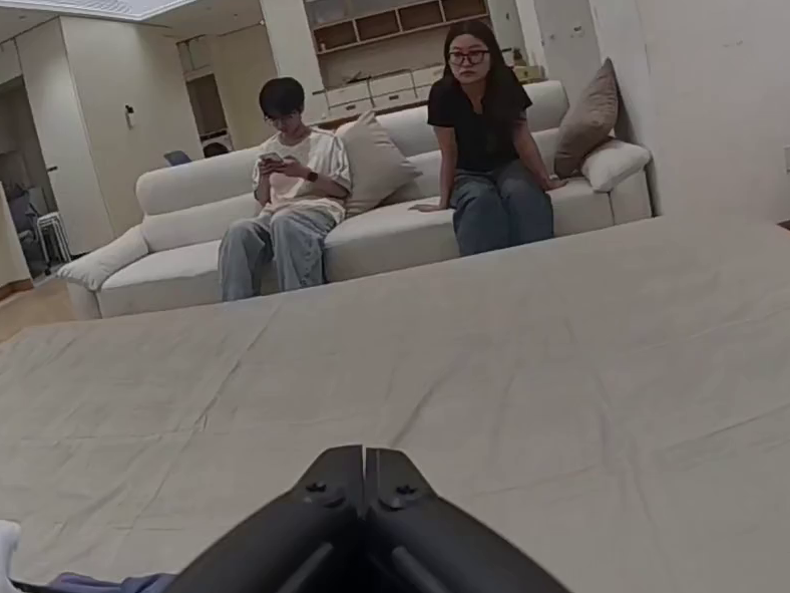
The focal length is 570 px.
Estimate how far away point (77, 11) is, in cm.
485.6
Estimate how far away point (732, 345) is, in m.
0.630
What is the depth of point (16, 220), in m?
5.054
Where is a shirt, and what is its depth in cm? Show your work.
Position in the image: (488, 147)
Opposite edges: (428, 119), (513, 126)
Size in pixels = sqrt((513 - 428)**2 + (126 - 119)**2) = 85 px
Real size ~ 33.1 cm
Distance = focal length * real size / size in pixels = 570 * 33.1 / 85 = 222.0 cm
